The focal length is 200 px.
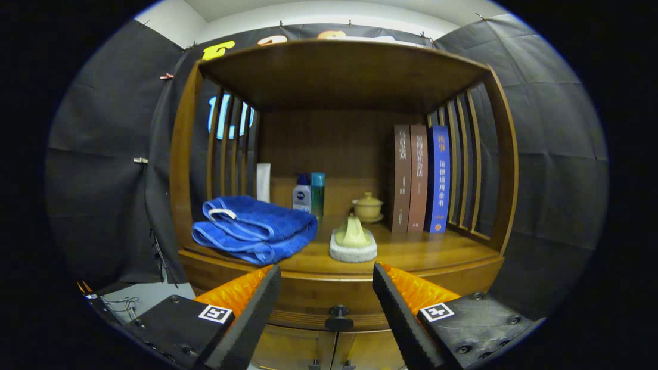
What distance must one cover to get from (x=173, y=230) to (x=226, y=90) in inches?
42.09

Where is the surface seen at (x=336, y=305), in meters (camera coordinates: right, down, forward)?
(0.010, 0.186, 0.216)

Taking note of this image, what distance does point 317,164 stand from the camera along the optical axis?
575 mm

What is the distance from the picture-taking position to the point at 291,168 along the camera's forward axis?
0.580 metres

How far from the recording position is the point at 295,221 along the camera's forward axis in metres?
0.323

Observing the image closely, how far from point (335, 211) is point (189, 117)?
0.471m

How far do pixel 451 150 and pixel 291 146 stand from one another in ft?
1.477

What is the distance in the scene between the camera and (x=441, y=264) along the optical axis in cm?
23.0

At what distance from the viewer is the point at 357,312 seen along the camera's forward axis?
0.214 m

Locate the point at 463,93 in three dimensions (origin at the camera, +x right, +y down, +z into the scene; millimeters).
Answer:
(307, -242, 318)

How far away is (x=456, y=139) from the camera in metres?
0.405

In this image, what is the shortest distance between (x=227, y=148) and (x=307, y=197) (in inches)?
9.99

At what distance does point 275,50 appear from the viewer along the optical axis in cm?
23.4

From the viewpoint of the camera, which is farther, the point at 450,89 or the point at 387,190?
the point at 387,190

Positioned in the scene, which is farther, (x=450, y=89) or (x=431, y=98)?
(x=431, y=98)

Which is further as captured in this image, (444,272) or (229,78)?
(229,78)

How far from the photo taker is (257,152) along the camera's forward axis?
0.573m

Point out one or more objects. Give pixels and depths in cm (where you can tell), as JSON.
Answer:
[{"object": "cabinet doors", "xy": [324, 355]}, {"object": "folded blue towel", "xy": [253, 227], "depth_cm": 28.2}, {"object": "dark drawer knob", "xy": [339, 317]}, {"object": "counter", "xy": [419, 257], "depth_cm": 26.4}, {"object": "lidded cup", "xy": [368, 208], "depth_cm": 47.8}]
